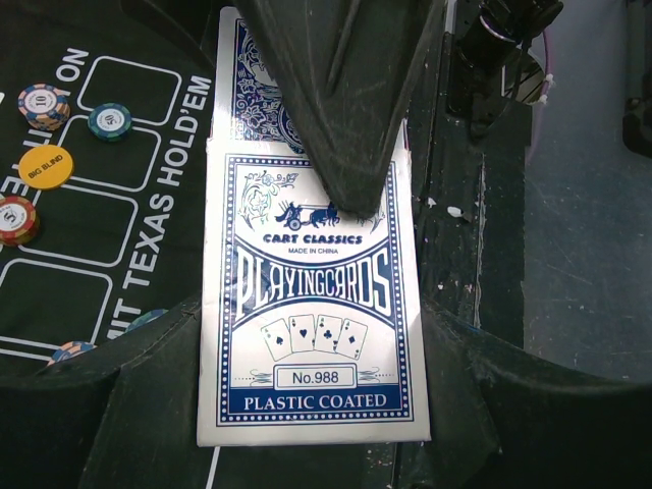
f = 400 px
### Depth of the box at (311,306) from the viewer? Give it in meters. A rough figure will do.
0.11

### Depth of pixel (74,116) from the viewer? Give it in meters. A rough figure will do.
0.41

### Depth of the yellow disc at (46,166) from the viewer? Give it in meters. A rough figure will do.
0.38

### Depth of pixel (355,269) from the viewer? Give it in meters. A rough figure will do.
0.12

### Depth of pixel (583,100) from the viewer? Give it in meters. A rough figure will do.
0.54

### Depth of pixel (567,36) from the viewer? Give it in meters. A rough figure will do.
0.57

